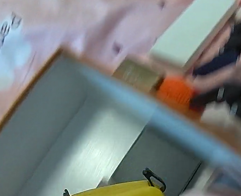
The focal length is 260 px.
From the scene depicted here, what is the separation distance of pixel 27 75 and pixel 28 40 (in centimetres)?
5.4

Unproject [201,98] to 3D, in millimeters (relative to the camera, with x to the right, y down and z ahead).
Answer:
(70, -1, 224)

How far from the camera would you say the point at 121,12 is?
35.7 cm

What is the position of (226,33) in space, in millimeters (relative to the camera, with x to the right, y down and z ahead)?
(139, -90, 324)

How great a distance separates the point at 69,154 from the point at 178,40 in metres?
0.189

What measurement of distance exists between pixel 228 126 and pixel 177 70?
8.7 centimetres

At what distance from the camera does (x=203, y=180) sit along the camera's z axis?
0.231 meters

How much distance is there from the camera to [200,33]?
312 millimetres

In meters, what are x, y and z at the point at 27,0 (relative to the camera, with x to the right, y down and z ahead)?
(-0.139, -0.155, 0.369)

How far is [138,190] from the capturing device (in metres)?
0.119

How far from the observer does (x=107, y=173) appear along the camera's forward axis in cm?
27.5

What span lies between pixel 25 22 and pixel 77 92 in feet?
0.508

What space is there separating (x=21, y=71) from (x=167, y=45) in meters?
0.215

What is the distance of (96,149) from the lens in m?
0.290

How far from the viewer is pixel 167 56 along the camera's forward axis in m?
0.306

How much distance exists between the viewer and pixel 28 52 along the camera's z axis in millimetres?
368

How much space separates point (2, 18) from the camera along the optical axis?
362mm
